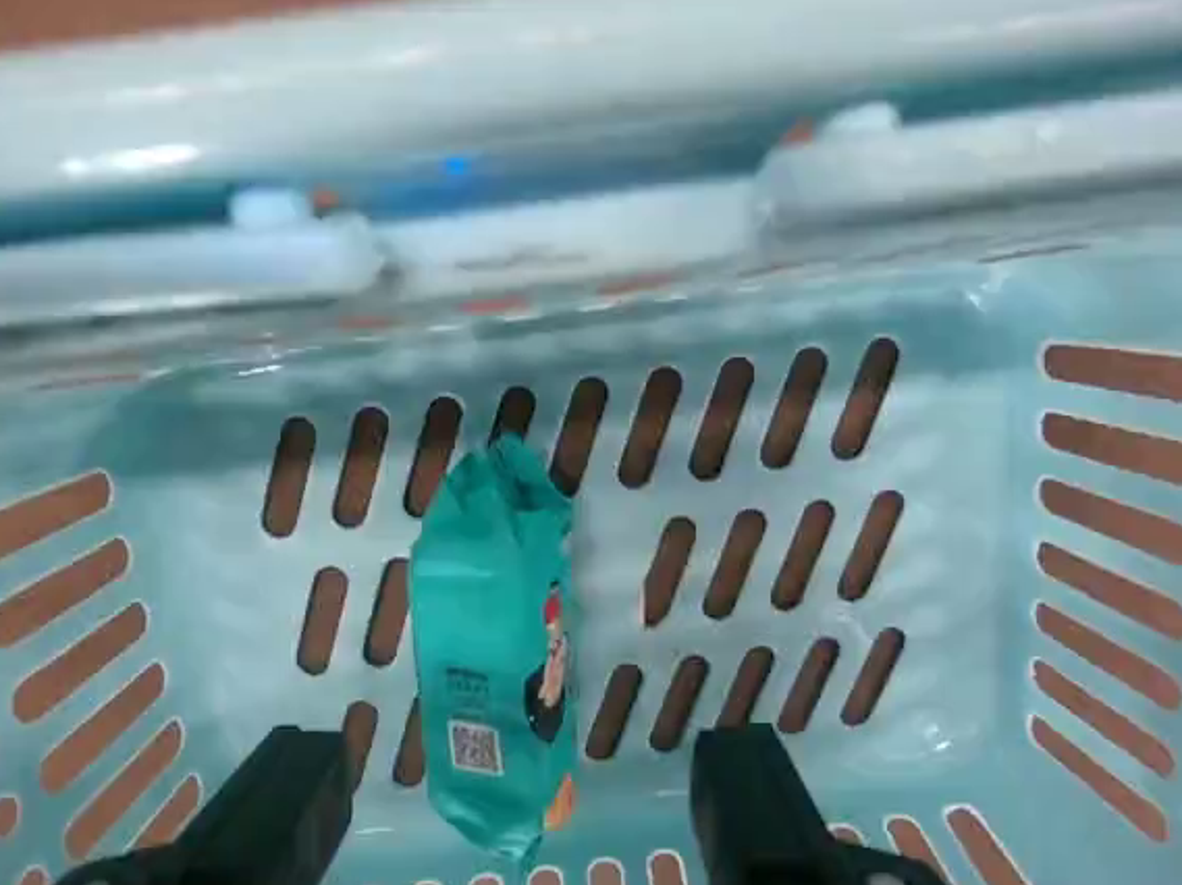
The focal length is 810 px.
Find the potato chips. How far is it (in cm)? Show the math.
Location: (491, 669)
Endpoints: (489, 441), (496, 854)
Apparent size = sqrt((496 - 489)^2 + (854 - 441)^2) = 413 px
Real size: about 11.5 cm
Depth = focal length * real size / apparent size = 810 * 11.5 / 413 = 22.6 cm
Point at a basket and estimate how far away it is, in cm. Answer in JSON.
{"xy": [1070, 607], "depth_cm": 22.5}
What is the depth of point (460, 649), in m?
0.21
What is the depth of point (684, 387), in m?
0.23
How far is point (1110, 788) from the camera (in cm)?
21.7
